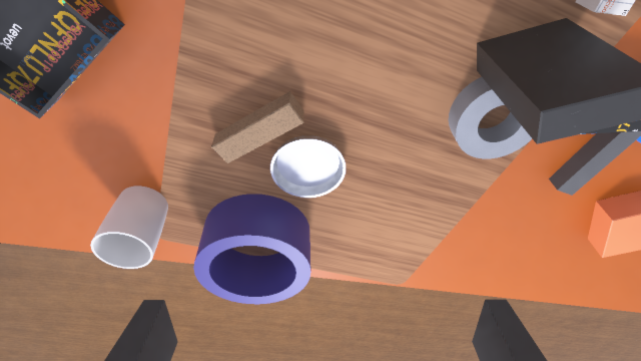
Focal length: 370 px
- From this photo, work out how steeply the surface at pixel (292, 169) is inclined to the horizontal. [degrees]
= 0
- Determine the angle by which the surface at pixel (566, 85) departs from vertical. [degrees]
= 0
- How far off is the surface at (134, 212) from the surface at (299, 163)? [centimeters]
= 14
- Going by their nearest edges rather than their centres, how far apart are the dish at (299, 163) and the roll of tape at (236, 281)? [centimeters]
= 2
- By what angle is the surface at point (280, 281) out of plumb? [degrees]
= 0
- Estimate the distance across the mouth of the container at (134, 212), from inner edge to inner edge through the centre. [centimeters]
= 4
